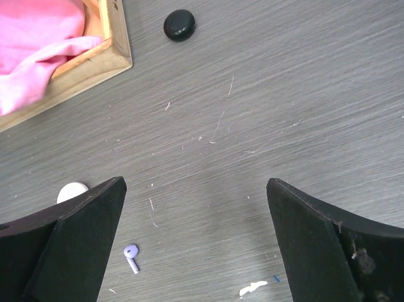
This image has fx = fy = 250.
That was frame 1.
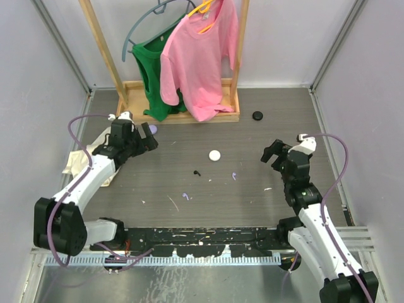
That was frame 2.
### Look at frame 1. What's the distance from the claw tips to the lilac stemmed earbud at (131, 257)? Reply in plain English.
My estimate: 0.197 metres.

